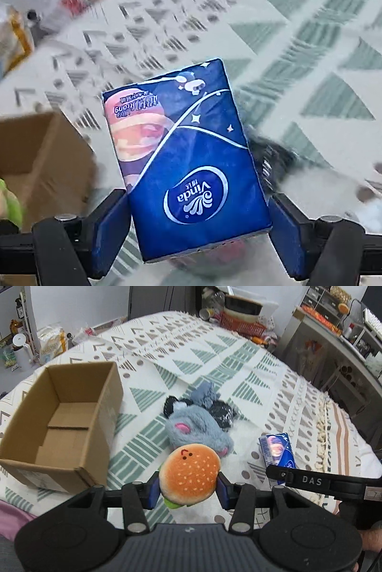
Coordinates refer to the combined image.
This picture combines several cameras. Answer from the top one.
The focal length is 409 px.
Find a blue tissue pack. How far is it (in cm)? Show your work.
Position in the image: (185, 168)
Opposite edges: (160, 75), (209, 247)
Span in the image = sqrt((209 - 160)^2 + (247 - 75)^2) = 179 px
Real span: about 6.2 cm
Distance = focal length * real span / span in the image = 409 * 6.2 / 179 = 14.2 cm
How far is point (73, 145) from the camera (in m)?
0.406
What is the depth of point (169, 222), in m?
0.129
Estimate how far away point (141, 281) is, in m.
0.338
